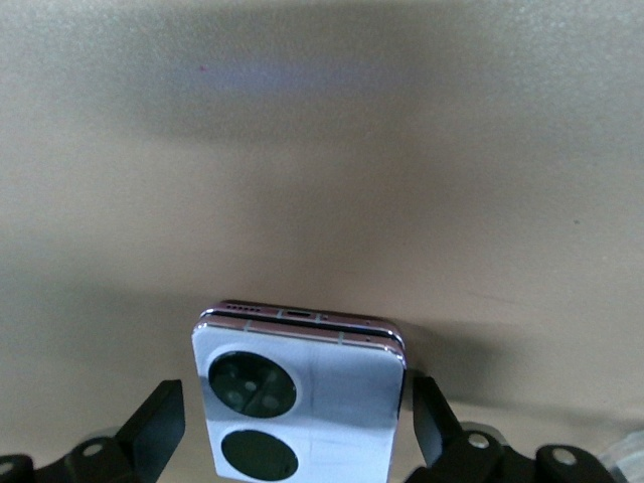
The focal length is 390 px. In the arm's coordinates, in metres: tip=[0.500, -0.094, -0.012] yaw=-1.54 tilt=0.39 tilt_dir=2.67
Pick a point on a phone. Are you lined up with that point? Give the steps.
Phone: at (303, 404)
Spot straight below the gripper: (298, 384)
Error right in the image ≈ 0.006 m
Error up in the image ≈ 0.012 m, ignoring height (the point only appears below the landing spot because of the viewpoint)
Image right, in the arm's axes = (cos(yaw), sin(yaw)) = (cos(-1.54), sin(-1.54)) = (0.031, -1.000)
Image up, in the arm's axes = (-sin(yaw), cos(yaw)) = (1.000, 0.031)
Move = error right × image right + error up × image up = 0.006 × (0.031, -1.000) + 0.012 × (1.000, 0.031) = (0.012, -0.006) m
Target = tip + move = (0.500, -0.094) + (0.012, -0.006) = (0.512, -0.100) m
Length of the move = √(0.012² + (-0.006)²) = 0.013 m
Lined up (within 0.02 m)? 0.013 < 0.02, so yes
